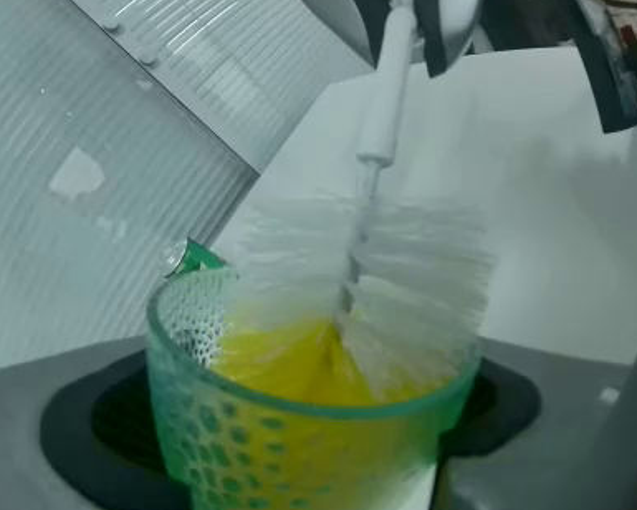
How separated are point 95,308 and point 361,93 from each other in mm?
716

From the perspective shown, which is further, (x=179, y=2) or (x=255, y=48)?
(x=255, y=48)

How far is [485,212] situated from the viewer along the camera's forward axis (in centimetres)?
21.8

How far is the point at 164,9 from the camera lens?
0.957ft

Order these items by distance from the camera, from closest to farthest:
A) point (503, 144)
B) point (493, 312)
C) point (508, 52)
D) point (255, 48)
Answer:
point (493, 312) → point (503, 144) → point (508, 52) → point (255, 48)

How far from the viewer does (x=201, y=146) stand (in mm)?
464

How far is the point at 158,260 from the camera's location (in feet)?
1.586

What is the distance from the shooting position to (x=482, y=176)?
23.2cm

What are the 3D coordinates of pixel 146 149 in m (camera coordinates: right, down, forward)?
(-0.336, -0.194, 0.392)

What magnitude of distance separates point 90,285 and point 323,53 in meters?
0.835

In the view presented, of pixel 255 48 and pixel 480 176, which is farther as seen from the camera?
pixel 255 48

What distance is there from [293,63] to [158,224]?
20.69 inches

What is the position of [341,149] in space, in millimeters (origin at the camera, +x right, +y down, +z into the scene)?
(40, -174, 390)

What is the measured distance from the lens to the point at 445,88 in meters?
0.314

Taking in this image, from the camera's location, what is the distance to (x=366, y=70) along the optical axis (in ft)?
2.336

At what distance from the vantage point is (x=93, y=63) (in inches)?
10.23

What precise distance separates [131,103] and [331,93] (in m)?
0.433

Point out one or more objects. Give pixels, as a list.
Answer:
- brush [378, 275]
